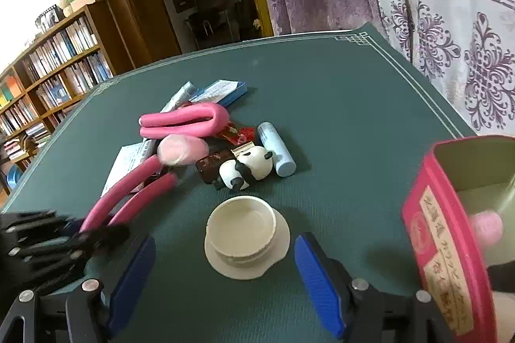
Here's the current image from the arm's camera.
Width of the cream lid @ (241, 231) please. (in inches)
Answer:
2.5 in
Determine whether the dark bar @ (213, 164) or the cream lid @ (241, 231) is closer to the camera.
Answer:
the cream lid
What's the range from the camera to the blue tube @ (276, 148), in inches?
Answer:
8.6 in
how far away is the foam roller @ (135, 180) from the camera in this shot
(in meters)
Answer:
0.216 m
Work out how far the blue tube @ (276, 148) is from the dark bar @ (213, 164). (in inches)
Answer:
2.4 in
